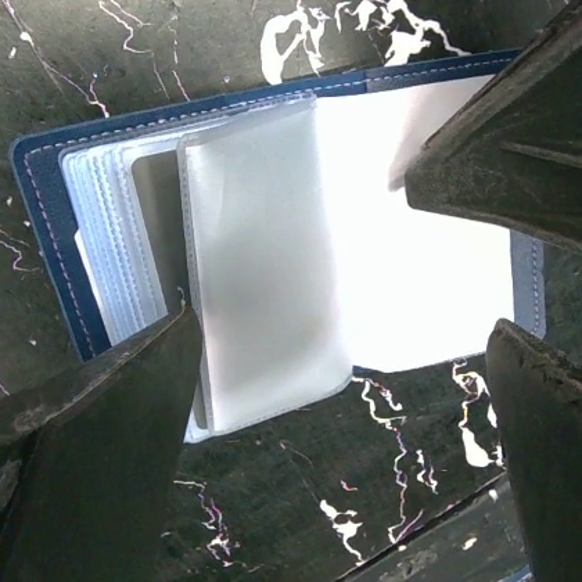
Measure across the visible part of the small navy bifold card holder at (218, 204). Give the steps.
Actual span ≈ 9.7 cm
Edges: (259, 91), (320, 398)
Apparent span = sqrt((320 - 259)^2 + (398 - 91)^2) = 313 px
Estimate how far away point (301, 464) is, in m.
0.23
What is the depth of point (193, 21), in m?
0.17
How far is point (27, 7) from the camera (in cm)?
15.2
